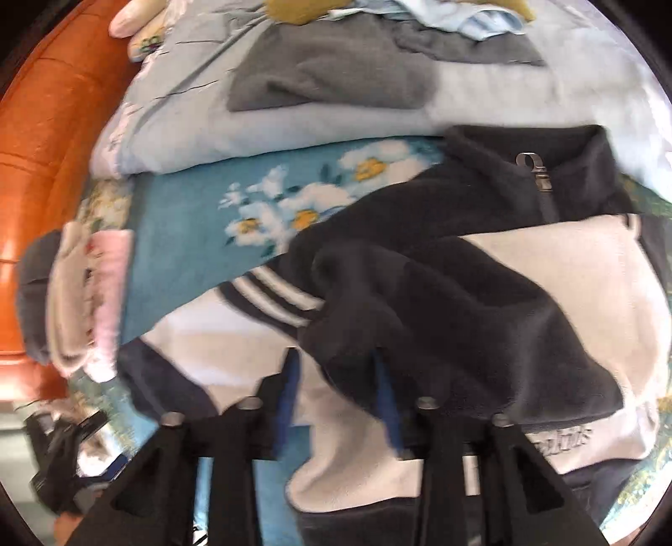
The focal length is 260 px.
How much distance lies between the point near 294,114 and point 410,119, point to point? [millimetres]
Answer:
They're about 108 millimeters apart.
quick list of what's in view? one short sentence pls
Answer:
A black and cream zip-up top, a teal floral cloth, a pale blue cloth with folded grey fabric on it, a small stack of rolled or folded cloths, an orange-brown padded surface, and black gripper parts.
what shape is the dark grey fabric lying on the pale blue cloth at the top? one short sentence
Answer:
It's a flat, roughly rectangular fold with soft, uneven edges.
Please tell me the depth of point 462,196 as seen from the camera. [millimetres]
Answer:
Approximately 166 millimeters.
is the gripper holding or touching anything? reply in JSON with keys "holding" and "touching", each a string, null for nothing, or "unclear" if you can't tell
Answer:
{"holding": null, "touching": "unclear"}
